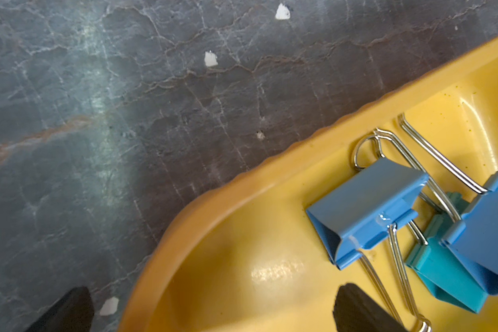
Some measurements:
From where the picture was taken, the blue clip near x=353, y=215 is about 12.2 cm away.
The up/down move of the end effector in its own frame that lines it up with the blue clip near x=353, y=215 is 0.6 cm up.
The blue clip near x=353, y=215 is positioned to the gripper's right.
